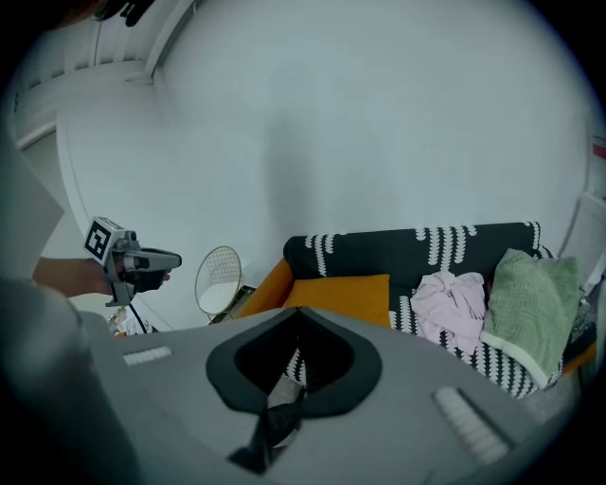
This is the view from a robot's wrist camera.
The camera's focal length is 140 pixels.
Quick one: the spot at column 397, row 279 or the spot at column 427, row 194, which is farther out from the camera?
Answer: the spot at column 397, row 279
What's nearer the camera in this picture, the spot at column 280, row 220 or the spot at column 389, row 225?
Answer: the spot at column 389, row 225
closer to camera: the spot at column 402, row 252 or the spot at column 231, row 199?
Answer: the spot at column 402, row 252
